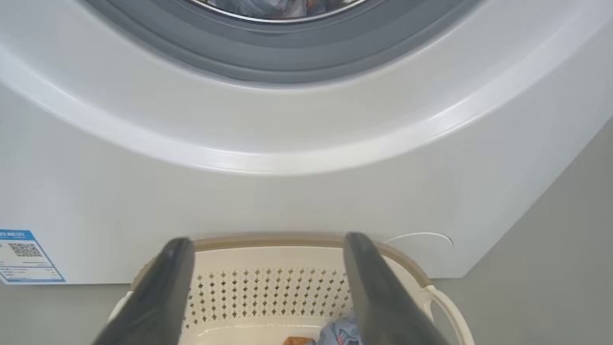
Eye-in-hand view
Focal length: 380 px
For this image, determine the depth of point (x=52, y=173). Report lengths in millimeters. 288 mm.
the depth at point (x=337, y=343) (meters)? 0.369 m.
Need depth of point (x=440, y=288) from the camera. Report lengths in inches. 19.8 in.
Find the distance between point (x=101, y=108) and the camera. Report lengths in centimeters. 26.8 cm.
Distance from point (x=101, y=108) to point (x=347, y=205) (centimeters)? 22.6 cm.
